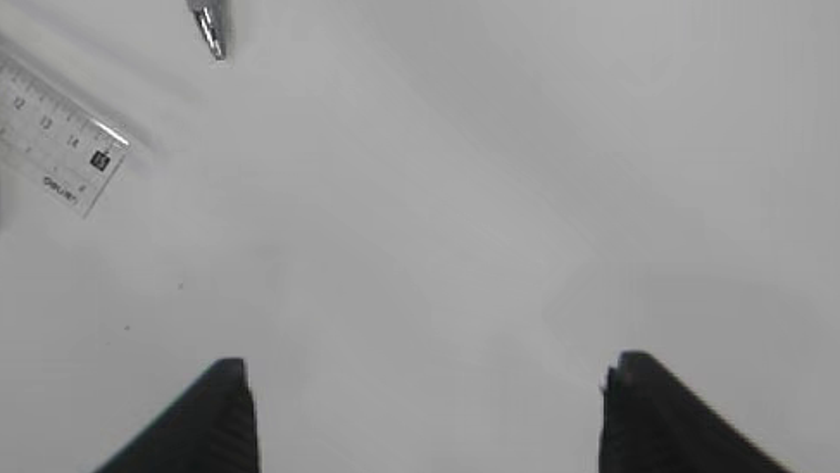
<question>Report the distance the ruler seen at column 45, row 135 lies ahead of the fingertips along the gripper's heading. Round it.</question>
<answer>15 centimeters</answer>
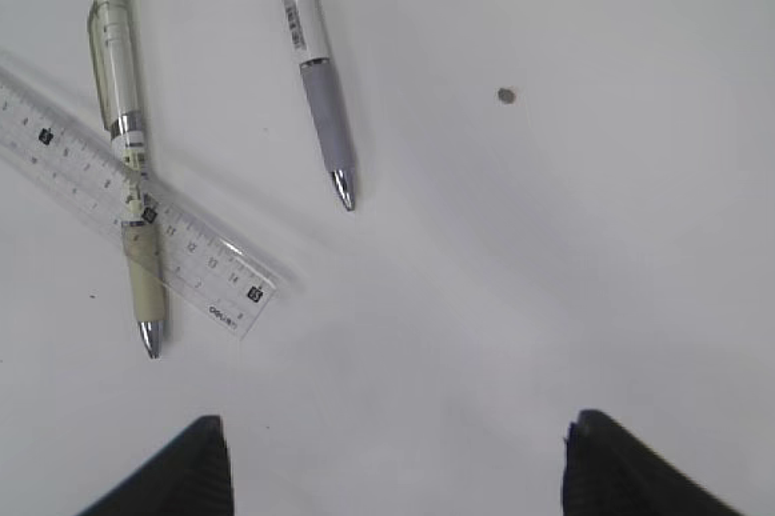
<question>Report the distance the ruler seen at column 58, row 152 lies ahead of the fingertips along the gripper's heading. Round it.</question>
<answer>16 centimeters</answer>
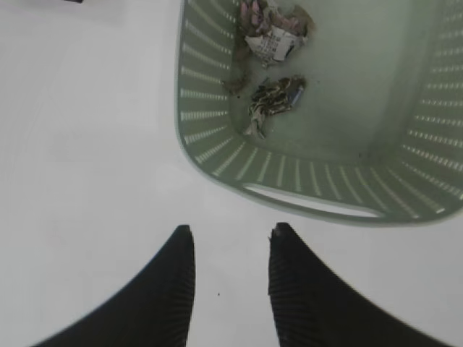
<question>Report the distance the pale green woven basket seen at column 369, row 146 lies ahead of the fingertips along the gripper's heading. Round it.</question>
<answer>12 centimeters</answer>
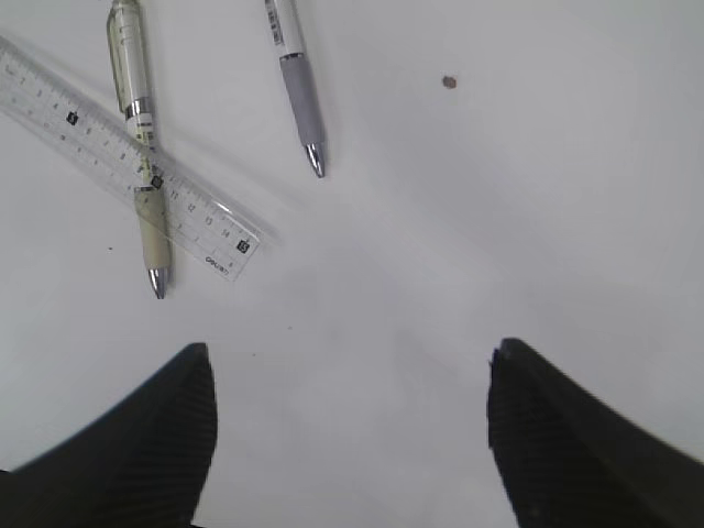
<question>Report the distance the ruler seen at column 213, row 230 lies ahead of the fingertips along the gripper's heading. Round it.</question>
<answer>13 centimeters</answer>
